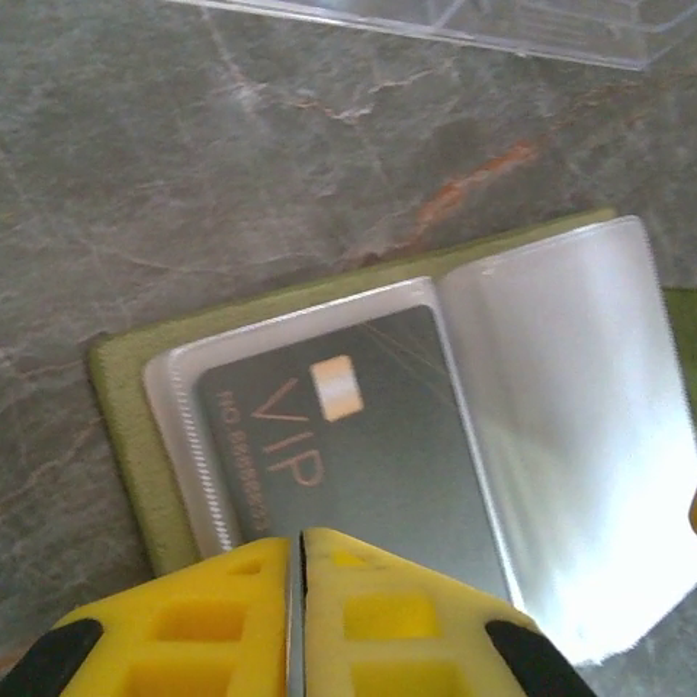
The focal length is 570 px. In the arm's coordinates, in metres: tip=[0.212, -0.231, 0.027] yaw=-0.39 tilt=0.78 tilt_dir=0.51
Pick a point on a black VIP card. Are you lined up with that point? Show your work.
Black VIP card: at (336, 429)
Spot straight below the gripper: (249, 543)
Offset right in the picture ≈ 0.014 m
Offset up in the picture ≈ 0.022 m
Picture right, in the arm's axes = (cos(yaw), sin(yaw)) = (cos(-0.39), sin(-0.39)) = (0.925, -0.380)
Picture up, in the arm's axes = (-sin(yaw), cos(yaw)) = (0.380, 0.925)
Move = offset right × picture right + offset up × picture up = 0.014 × (0.925, -0.380) + 0.022 × (0.380, 0.925) = (0.021, 0.015) m
New position = tip + move = (0.212, -0.231) + (0.021, 0.015) = (0.233, -0.216) m
Length of the move = √(0.021² + 0.015²) = 0.026 m
Lined up (within 0.02 m)? 0.026 ≥ 0.02, so no
